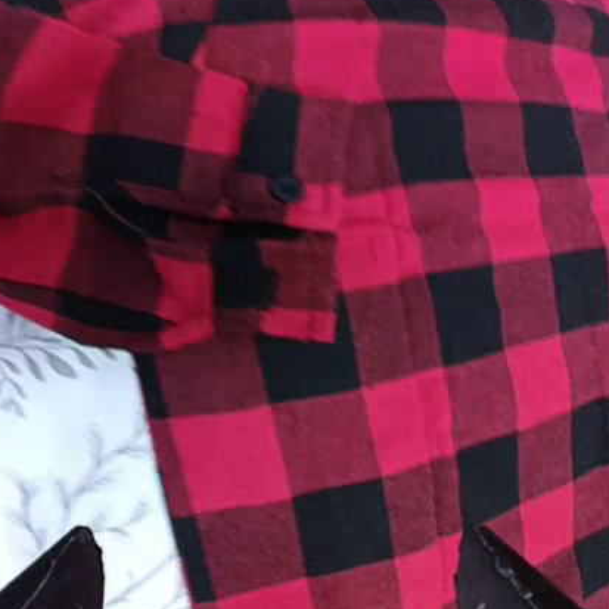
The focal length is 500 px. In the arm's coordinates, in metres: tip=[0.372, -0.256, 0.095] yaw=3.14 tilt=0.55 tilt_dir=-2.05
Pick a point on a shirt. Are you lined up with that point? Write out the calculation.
Shirt: at (403, 216)
Going straight down, the gripper lands at: (214, 449)
Offset right in the picture ≈ 0.080 m
Offset up in the picture ≈ 0.092 m
Picture right, in the arm's axes = (cos(yaw), sin(yaw)) = (cos(3.14), sin(3.14)) = (-1.000, 0.002)
Picture up, in the arm's axes = (-sin(yaw), cos(yaw)) = (-0.002, -1.000)
Move = offset right × picture right + offset up × picture up = 0.080 × (-1.000, 0.002) + 0.092 × (-0.002, -1.000) = (-0.080, -0.092) m
Target = tip + move = (0.372, -0.256) + (-0.080, -0.092) = (0.292, -0.348) m
Length of the move = √((-0.080)² + (-0.092)²) = 0.122 m
Lined up (within 0.02 m)? 0.122 ≥ 0.02, so no
